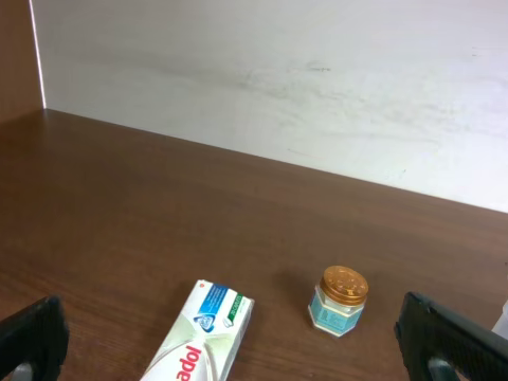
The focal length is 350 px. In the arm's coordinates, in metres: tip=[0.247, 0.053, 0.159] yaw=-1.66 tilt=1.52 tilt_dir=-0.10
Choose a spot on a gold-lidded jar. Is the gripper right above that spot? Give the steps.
Gold-lidded jar: at (342, 289)
Going straight down, the gripper lands: below the image
Offset right in the image ≈ 0.108 m
Offset up in the image ≈ 0.145 m
Image right, in the arm's axes = (cos(yaw), sin(yaw)) = (cos(-1.66), sin(-1.66)) = (-0.089, -0.996)
Image up, in the arm's axes = (-sin(yaw), cos(yaw)) = (0.996, -0.089)
Move = offset right × image right + offset up × image up = 0.108 × (-0.089, -0.996) + 0.145 × (0.996, -0.089) = (0.135, -0.120) m
New position = tip + move = (0.247, 0.053) + (0.135, -0.120) = (0.382, -0.067) m
Distance to move = √(0.135² + (-0.120)²) = 0.181 m
Lined up (within 0.02 m)? 0.181 ≥ 0.02, so no
